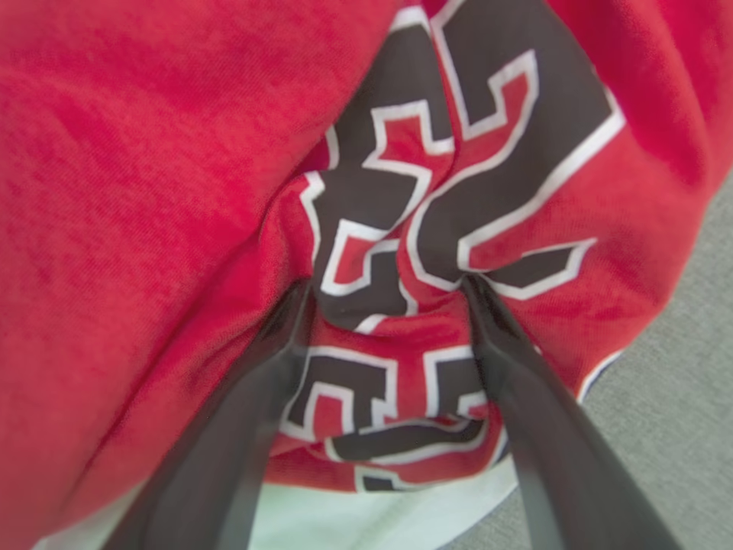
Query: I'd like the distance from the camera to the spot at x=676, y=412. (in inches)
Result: 3 inches
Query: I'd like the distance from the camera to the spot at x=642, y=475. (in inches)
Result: 4 inches
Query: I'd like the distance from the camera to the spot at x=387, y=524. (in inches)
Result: 4 inches
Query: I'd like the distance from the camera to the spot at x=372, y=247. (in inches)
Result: 3 inches
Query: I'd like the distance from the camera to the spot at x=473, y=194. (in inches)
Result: 3 inches
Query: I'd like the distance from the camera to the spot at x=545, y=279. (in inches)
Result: 3 inches
